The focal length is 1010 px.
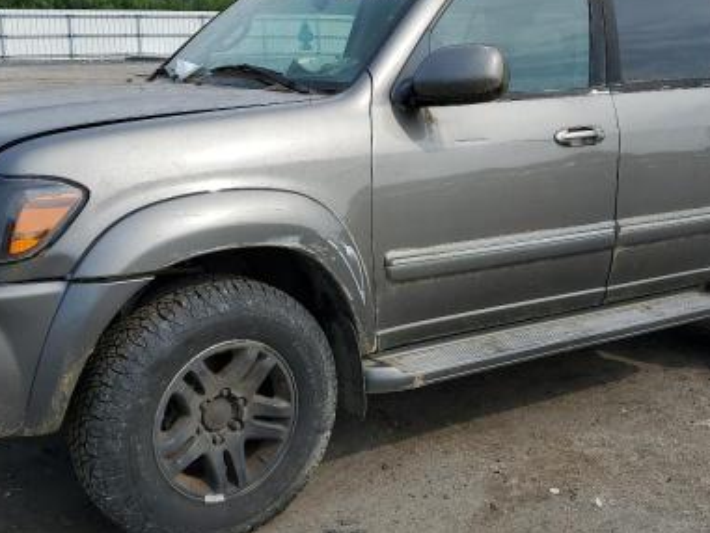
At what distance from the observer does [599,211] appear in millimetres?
3809

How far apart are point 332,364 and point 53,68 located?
29.7 m

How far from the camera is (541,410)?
13.9 ft

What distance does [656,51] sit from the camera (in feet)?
13.3

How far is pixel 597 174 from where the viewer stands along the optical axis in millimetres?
3757

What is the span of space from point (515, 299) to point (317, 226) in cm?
97

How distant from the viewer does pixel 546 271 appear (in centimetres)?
373

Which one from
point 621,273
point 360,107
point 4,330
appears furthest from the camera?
point 621,273

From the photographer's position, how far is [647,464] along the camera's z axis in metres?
3.72

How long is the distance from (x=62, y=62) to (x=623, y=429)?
32.0 metres

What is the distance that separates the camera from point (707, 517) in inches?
131

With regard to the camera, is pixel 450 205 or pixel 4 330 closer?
pixel 4 330

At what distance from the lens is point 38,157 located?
2.68 meters

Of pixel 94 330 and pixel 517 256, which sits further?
pixel 517 256

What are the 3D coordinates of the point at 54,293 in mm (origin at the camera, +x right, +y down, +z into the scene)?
(-795, 71, 2681)

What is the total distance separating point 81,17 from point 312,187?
3342 cm

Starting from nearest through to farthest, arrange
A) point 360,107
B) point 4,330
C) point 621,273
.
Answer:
1. point 4,330
2. point 360,107
3. point 621,273

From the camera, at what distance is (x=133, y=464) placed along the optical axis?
288 cm

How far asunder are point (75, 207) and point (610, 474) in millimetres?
2121

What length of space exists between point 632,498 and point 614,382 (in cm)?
118

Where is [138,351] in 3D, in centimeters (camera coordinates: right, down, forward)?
(-61, 24, 283)

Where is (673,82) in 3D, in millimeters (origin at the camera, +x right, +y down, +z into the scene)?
(1298, -748, 4072)
